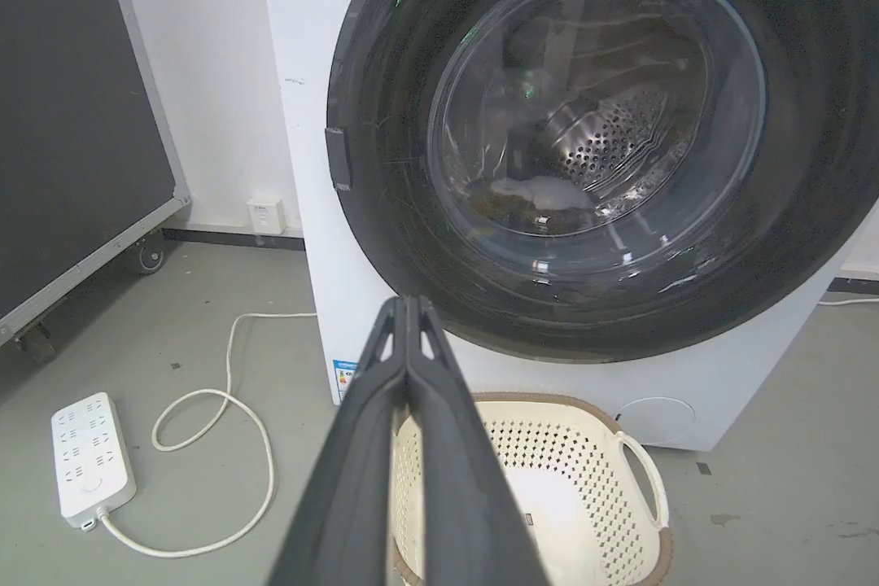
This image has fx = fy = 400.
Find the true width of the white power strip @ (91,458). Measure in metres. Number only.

0.111

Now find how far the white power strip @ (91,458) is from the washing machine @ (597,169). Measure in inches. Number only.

33.2

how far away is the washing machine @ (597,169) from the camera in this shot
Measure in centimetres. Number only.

43.3

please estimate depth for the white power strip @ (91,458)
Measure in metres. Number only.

0.620

